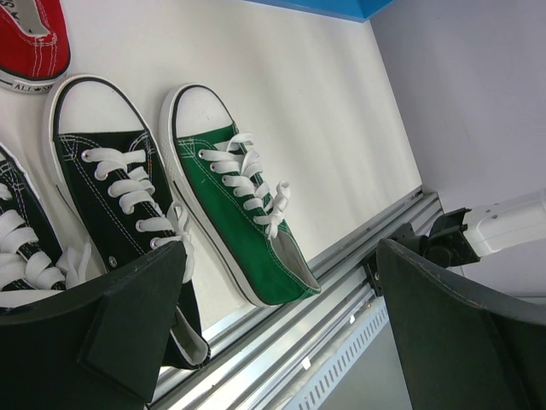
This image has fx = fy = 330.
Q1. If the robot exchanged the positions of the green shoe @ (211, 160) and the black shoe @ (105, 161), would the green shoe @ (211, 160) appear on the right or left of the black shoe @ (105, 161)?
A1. left

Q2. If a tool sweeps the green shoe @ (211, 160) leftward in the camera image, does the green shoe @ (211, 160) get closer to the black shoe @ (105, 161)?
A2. yes

